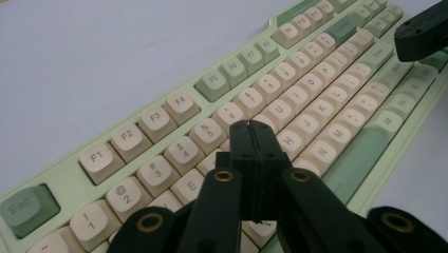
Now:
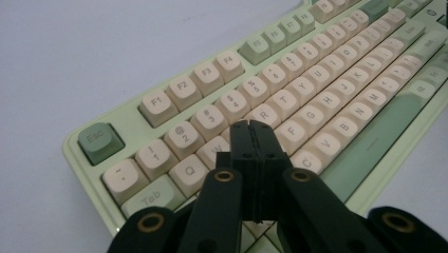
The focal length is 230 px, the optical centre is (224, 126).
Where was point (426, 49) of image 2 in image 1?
[393, 74]
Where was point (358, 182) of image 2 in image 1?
hidden
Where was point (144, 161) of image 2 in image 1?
[76, 233]
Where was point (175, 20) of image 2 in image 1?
[137, 46]
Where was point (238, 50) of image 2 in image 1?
[194, 85]
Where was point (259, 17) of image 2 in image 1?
[226, 39]
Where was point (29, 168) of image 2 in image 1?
out of view
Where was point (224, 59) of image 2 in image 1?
[175, 100]
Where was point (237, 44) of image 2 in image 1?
[192, 80]
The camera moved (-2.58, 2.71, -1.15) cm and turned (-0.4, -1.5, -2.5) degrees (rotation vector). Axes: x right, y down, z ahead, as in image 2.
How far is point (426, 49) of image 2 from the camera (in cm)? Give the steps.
Same point in image 1: (393, 74)
Lens distortion: small
With the camera's turn undone = (393, 74) rotated by (0.4, 1.5, 2.5) degrees = (405, 79)
Shift in y = 79 - 49 = 30 px
Pixels from centre = 79 - 126 = -47 px
Depth = (focal length * move down - pixels from centre * move ahead) / shift = (230 * 2.71 - (-47) * (-1.15)) / 30 = (623.3 - 54.05) / 30 = 569.25 / 30 = 19.0 cm
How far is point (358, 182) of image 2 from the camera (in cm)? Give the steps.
Same point in image 1: hidden, so can't triangulate
Depth by eye ≈ 12.6 cm
